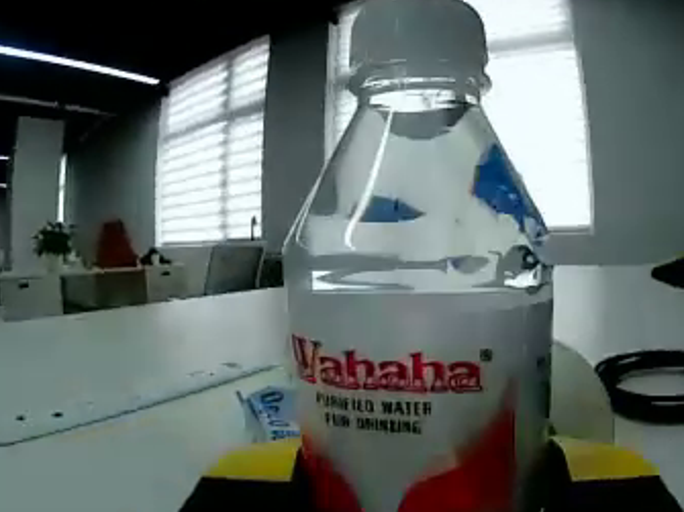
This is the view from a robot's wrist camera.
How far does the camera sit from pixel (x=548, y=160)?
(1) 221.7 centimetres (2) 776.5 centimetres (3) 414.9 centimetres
1
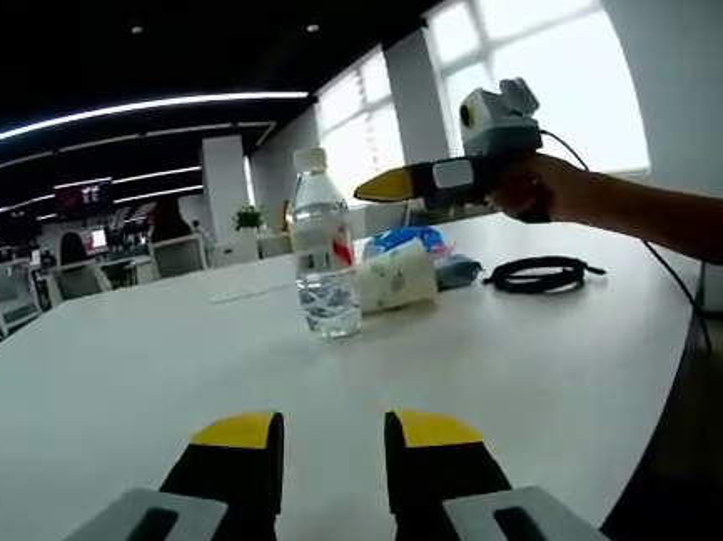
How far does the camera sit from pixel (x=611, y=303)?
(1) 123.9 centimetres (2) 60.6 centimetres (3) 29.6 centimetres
3
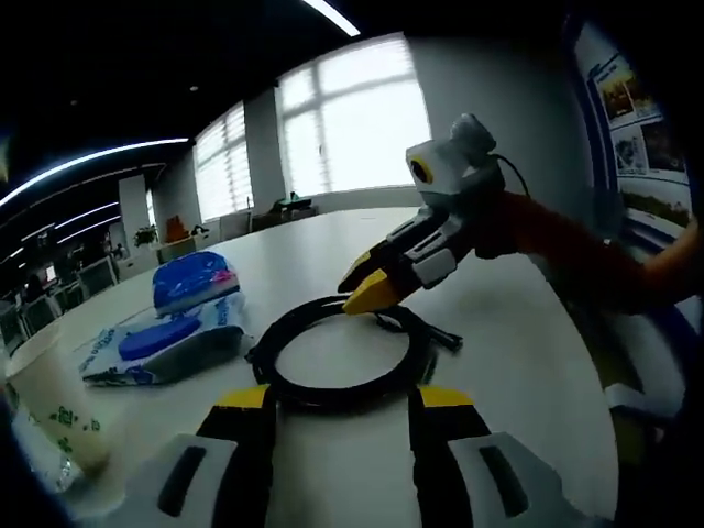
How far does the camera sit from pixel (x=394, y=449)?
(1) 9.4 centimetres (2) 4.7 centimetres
1
